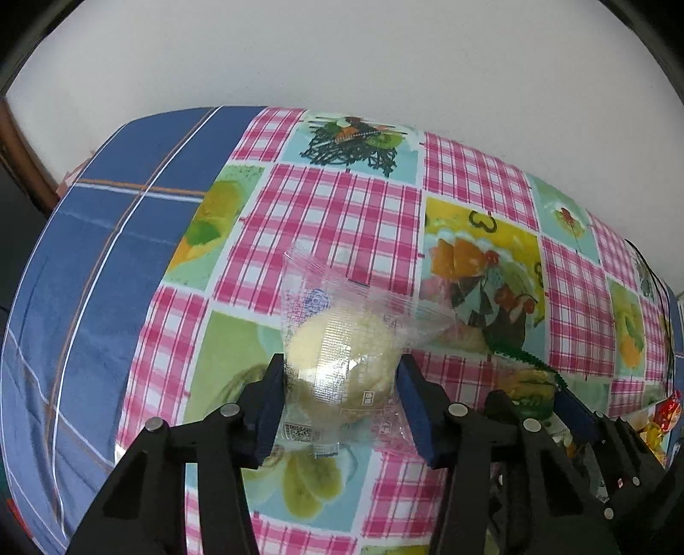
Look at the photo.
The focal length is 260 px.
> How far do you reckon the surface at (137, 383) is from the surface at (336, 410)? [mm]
It comes to 134 millimeters.
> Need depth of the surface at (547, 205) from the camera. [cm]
The surface at (547, 205) sits about 20.3 centimeters away.
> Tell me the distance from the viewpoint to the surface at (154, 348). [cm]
The camera is 13.7 centimeters from the surface at (154, 348).
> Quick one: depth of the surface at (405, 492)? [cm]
It's roughly 11.7 centimeters from the lens.
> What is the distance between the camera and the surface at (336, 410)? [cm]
About 10.3 centimeters.
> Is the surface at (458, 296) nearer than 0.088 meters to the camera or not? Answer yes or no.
no
